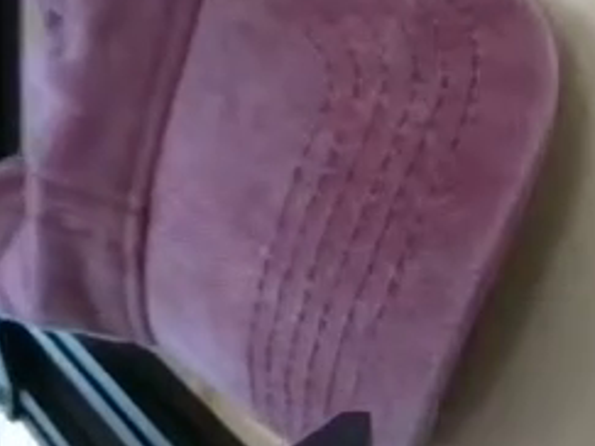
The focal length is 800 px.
<question>What's the camera's distance to the point at (473,121), in centimeters? Tell me briefly.</question>
<answer>Close to 13.9 centimeters.</answer>
<question>how far away is the point at (253,268) from the camera in this shot
Measure in centimeters. Tell me briefly.</question>
<answer>About 16.3 centimeters.</answer>
<question>What is the distance between the camera and the point at (42,359), in centimeters? Tell me briefly.</question>
<answer>Roughly 34.6 centimeters from the viewpoint.</answer>
